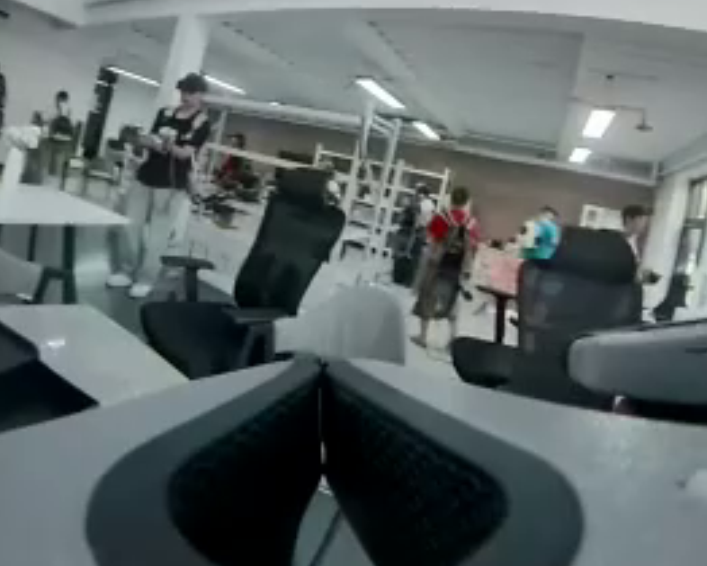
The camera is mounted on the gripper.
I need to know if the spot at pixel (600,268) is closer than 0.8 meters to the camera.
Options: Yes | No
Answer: No
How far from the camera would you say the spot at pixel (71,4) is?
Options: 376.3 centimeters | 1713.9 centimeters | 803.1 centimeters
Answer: 376.3 centimeters
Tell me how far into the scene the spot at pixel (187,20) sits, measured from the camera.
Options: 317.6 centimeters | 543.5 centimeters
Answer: 317.6 centimeters
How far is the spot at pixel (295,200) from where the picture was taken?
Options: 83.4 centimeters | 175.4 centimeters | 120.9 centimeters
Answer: 175.4 centimeters
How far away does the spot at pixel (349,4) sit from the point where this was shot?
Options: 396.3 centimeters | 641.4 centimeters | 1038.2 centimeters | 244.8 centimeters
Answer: 244.8 centimeters
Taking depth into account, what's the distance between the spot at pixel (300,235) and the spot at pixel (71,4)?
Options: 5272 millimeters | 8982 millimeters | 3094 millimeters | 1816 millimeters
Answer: 5272 millimeters
